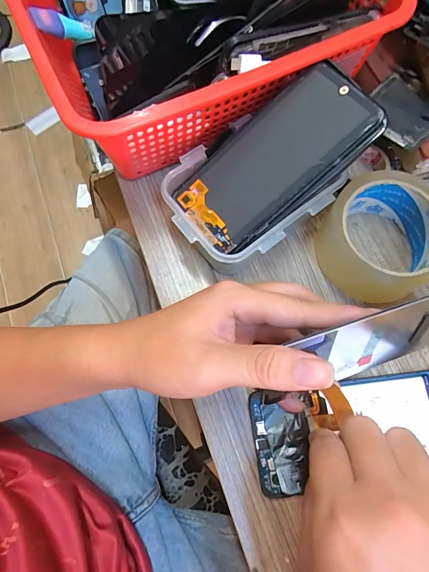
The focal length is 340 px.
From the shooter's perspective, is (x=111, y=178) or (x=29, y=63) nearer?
(x=111, y=178)

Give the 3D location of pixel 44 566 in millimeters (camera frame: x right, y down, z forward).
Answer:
(-126, 208, 255)

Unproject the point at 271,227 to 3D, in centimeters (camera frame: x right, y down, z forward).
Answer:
(4.3, -4.5, 26.1)

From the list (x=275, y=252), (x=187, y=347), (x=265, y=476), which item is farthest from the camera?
(x=275, y=252)

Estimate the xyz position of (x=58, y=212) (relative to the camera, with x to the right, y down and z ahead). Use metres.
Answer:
(-0.534, -0.253, 1.178)

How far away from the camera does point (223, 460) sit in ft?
0.853

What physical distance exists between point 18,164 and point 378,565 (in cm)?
141.9

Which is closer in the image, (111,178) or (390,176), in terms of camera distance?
(390,176)

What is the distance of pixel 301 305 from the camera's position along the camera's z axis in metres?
0.221

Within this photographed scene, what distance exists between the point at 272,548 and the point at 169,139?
0.321m

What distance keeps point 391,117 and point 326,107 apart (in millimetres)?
88

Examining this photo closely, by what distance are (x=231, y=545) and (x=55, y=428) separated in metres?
0.248

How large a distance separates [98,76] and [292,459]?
0.330 meters

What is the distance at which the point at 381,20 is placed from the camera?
0.858 feet

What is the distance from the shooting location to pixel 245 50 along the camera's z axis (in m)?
0.247

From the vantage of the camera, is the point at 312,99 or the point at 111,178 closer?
the point at 312,99

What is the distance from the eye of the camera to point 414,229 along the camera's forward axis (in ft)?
0.983

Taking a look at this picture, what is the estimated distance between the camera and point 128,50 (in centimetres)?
26.9

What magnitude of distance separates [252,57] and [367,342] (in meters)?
0.222

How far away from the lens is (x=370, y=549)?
0.146 metres

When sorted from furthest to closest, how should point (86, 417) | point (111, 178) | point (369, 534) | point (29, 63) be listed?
1. point (29, 63)
2. point (111, 178)
3. point (86, 417)
4. point (369, 534)

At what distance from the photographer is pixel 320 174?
0.252m

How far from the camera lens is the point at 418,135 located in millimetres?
297
